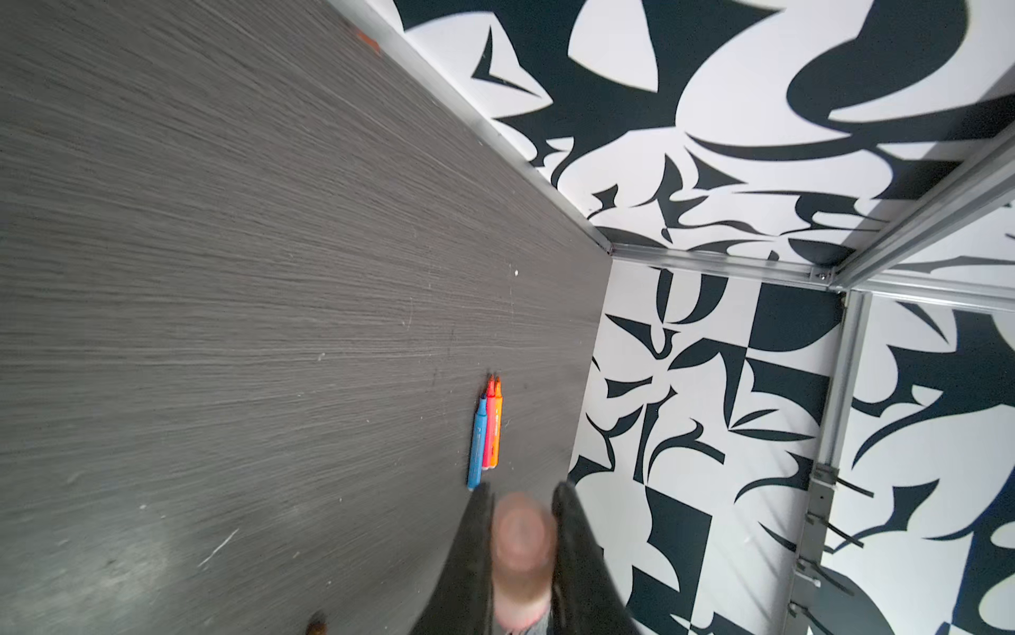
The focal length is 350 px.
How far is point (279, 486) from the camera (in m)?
0.255
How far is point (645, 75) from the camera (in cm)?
29.3
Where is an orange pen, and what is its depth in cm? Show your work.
Pixel: (498, 398)
Edge pixels: (492, 467), (498, 376)
Apparent size = √((498 − 492)² + (467 − 376)²) = 91 px
Physical size ≈ 11.9 cm
Depth = focal length × physical size / apparent size = 350 × 11.9 / 91 = 45.8 cm
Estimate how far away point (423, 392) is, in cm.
36.4
